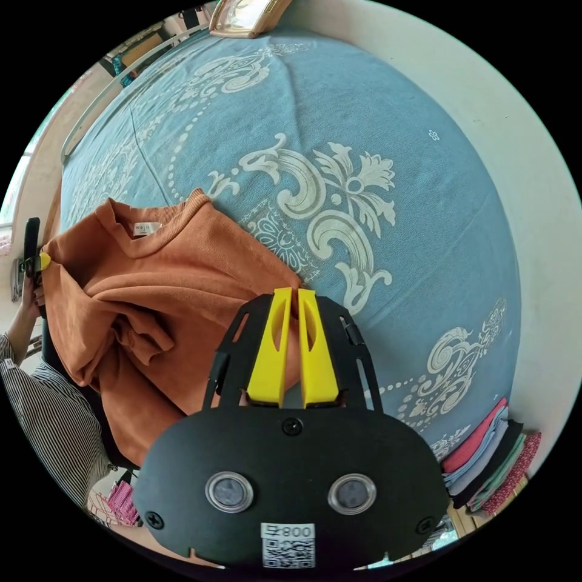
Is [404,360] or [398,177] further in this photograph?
[404,360]

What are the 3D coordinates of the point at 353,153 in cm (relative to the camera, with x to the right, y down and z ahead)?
(9.2, -21.5, 19.4)

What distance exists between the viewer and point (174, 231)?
210mm

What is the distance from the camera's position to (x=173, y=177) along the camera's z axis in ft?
0.687

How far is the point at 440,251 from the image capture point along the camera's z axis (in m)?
0.212

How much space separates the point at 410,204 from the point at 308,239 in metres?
0.174

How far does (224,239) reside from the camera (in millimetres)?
213

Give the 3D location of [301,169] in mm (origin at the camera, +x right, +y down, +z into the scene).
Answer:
(12, -180, 204)

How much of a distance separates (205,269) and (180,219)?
9.3 centimetres

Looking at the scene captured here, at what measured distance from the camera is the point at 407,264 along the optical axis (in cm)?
22.1

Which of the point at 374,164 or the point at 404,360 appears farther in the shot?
the point at 404,360

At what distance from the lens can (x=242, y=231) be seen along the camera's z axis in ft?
0.717

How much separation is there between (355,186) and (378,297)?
16.6 centimetres

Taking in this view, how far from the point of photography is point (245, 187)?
8.36 inches

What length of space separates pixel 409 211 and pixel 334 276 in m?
0.161

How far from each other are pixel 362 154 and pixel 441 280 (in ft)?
0.783

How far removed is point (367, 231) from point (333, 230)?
0.166 ft

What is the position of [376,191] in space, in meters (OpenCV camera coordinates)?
(0.123, -0.153, 0.204)

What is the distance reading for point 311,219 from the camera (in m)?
0.218

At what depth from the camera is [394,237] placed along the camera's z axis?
21.5cm
